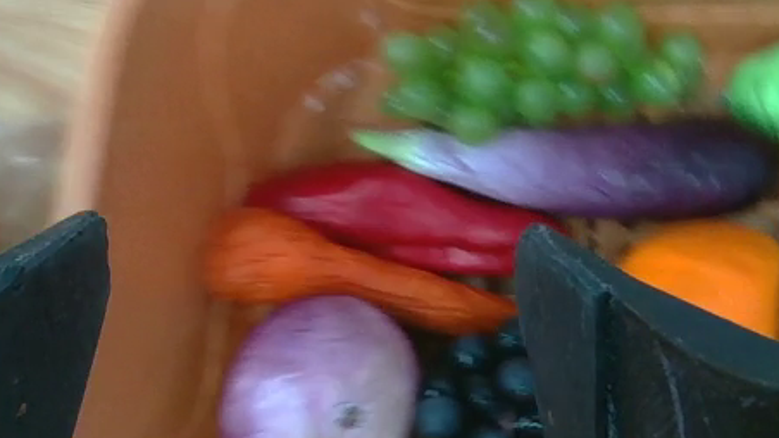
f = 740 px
**Using clock directions with 12 straight ahead, is the purple eggplant at column 688, row 168 nearer 9 o'clock or 3 o'clock for someone behind the camera facing the same way?**
3 o'clock

**Using pixel coordinates with the origin at the top-left corner, does the red pepper at column 369, row 202 have a larger x value than the purple eggplant at column 688, row 168?**
no

